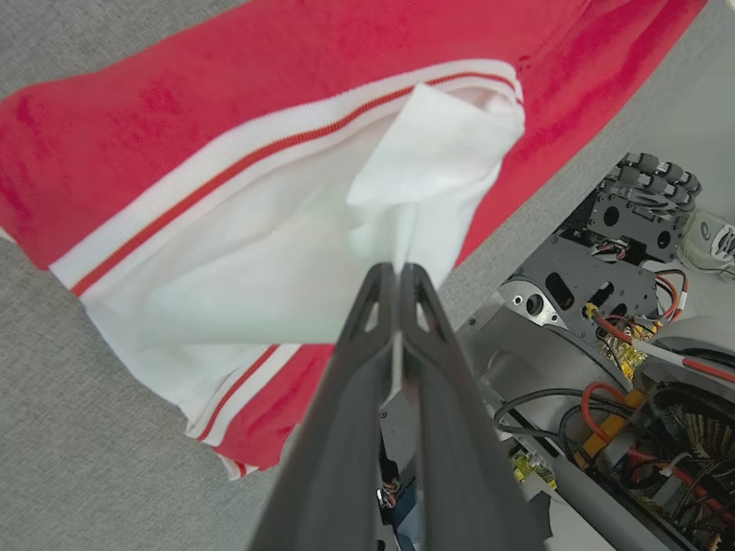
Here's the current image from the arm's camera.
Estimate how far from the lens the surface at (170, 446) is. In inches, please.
7.9 in.
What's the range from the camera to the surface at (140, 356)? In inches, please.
The depth is 6.8 in.
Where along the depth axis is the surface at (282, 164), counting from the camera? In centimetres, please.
The surface at (282, 164) sits about 16.4 cm away.
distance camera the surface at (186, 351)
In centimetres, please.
About 17.7 cm.
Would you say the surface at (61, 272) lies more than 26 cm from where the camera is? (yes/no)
no
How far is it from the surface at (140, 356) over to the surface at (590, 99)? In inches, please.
I'd say 10.2 in.
